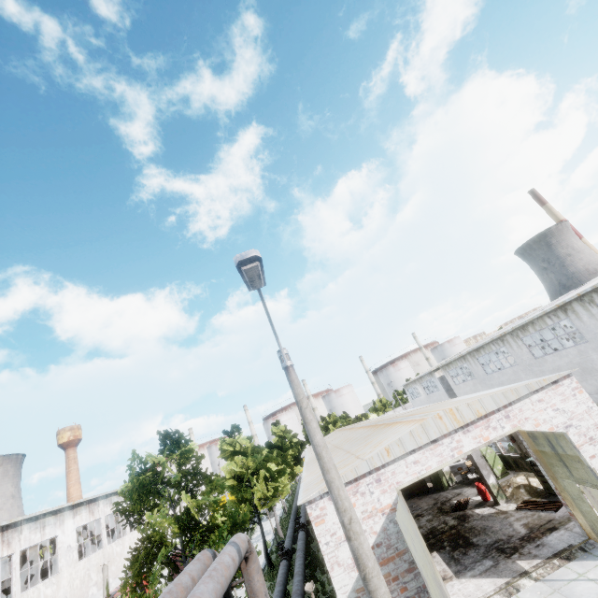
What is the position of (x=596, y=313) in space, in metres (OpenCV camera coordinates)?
(20.44, 0.99, 20.53)

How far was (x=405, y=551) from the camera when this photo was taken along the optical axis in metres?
10.7

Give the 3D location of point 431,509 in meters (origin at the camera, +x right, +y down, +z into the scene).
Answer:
(8.38, 13.36, 18.95)

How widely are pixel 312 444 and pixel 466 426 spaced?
930cm

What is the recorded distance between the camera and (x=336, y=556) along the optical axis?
1069 cm

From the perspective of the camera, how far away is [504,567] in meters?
11.2

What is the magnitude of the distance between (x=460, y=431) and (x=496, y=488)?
720cm

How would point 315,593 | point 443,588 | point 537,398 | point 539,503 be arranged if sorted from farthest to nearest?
point 315,593 > point 539,503 > point 537,398 > point 443,588

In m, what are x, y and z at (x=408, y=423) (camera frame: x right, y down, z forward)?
(5.08, 5.77, 13.83)

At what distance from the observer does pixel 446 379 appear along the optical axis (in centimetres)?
4566

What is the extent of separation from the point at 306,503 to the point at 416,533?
389 cm

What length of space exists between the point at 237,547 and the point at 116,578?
33.3 meters

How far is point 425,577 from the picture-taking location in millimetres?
8602

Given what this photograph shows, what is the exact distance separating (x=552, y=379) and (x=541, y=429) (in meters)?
2.15

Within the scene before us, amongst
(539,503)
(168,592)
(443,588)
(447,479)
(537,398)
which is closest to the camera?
(168,592)

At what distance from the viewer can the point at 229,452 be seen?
78.6ft

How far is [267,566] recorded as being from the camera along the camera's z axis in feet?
67.8

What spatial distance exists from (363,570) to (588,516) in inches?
413

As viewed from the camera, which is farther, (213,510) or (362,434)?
(362,434)

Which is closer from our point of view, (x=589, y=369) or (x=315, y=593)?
(x=315, y=593)

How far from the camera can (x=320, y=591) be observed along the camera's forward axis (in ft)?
50.8

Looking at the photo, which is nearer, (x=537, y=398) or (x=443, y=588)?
(x=443, y=588)

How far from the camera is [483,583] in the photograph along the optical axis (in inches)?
428
